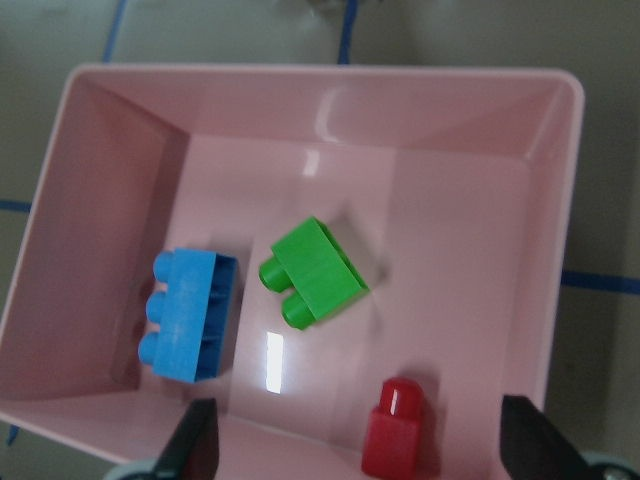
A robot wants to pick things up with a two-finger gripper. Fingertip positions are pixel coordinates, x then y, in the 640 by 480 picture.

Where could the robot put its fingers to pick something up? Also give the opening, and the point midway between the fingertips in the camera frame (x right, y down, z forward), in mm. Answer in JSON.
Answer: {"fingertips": [[272, 310], [359, 247]], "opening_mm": 81, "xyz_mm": [-5, 29, 342]}

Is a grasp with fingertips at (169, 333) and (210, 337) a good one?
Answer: No

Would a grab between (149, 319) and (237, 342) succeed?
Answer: Yes

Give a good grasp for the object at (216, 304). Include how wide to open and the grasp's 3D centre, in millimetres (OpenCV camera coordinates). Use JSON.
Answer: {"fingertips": [[153, 290], [239, 298]], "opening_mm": 80, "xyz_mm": [-101, 43, 371]}

